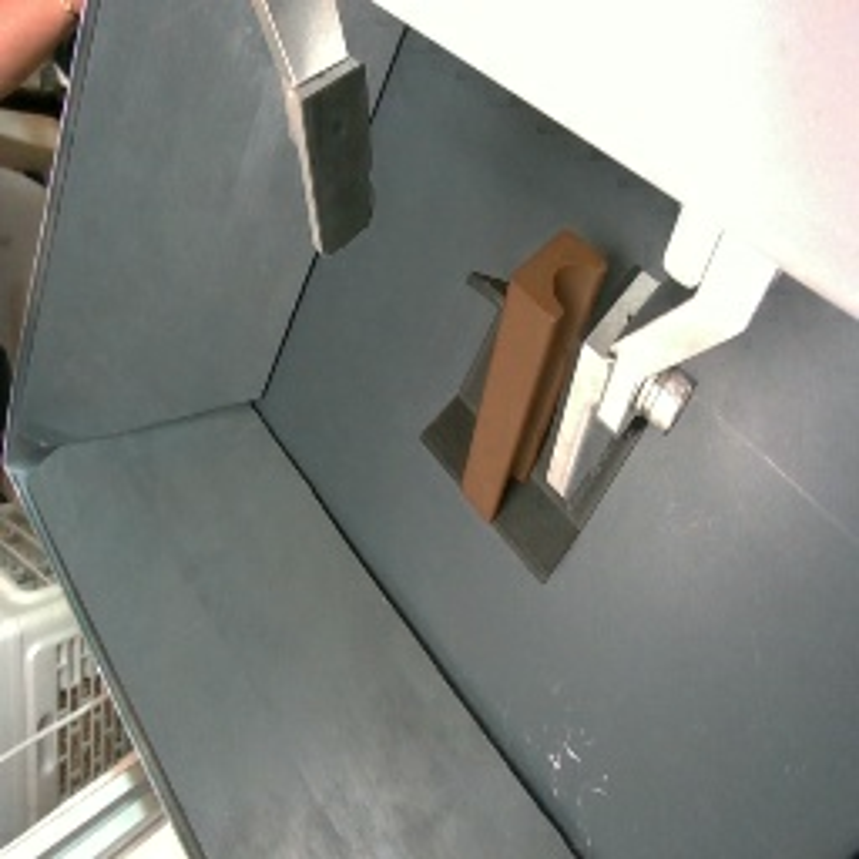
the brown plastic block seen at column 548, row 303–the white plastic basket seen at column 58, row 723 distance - 81.7 centimetres
